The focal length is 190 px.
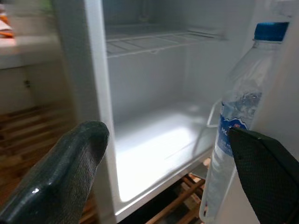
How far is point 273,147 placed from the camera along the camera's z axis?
0.07 m

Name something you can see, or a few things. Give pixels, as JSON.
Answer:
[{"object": "wire shelf", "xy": [154, 42]}, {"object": "clear water bottle", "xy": [236, 116]}]

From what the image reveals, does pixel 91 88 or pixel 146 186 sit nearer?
pixel 91 88

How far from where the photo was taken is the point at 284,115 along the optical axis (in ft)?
0.32

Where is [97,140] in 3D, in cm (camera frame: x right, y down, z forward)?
(-2.3, 1.2, 8.4)

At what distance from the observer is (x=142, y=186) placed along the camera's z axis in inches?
12.43

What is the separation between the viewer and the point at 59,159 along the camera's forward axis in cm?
6.3

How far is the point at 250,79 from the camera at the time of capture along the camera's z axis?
14.4 cm

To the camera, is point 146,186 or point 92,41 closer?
point 92,41

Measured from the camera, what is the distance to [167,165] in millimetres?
353

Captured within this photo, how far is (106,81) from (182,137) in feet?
0.90

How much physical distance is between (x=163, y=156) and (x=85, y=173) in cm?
30.5

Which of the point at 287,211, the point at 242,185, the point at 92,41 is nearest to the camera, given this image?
the point at 287,211

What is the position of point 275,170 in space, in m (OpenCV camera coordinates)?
(0.045, 0.021, 0.068)

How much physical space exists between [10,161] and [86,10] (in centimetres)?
41.5

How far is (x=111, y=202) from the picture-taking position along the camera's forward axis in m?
0.27

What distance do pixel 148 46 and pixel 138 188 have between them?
0.867 feet

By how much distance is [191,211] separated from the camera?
0.34 meters
